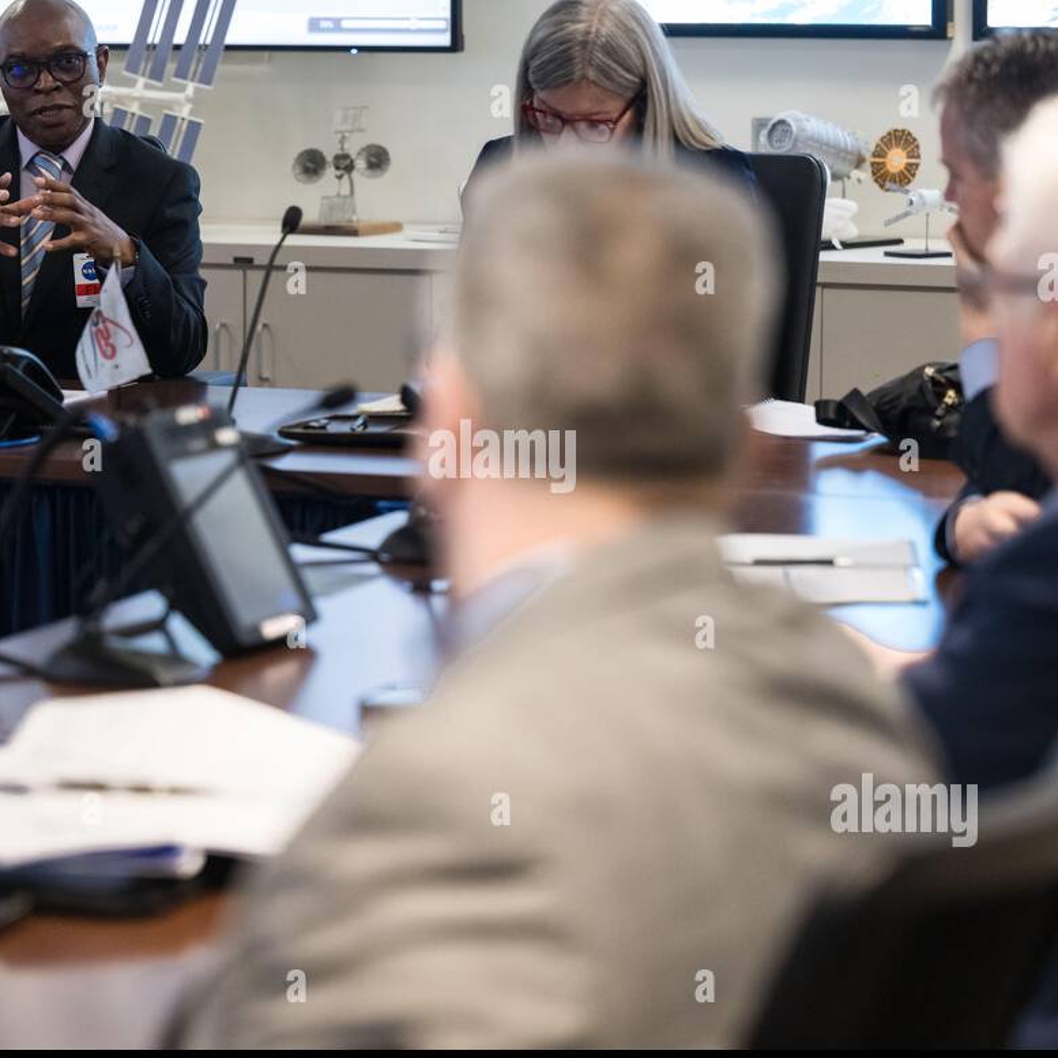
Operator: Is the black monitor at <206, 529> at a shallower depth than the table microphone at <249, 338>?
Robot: yes
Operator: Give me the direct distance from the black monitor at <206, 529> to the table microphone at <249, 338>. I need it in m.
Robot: about 0.93 m
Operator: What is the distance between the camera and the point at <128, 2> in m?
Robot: about 6.55 m
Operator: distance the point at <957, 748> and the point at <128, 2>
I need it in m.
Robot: about 3.89 m
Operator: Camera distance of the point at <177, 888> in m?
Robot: about 3.05 m
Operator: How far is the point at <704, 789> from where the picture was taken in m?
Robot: about 2.69 m
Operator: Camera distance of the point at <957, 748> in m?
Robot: about 3.06 m
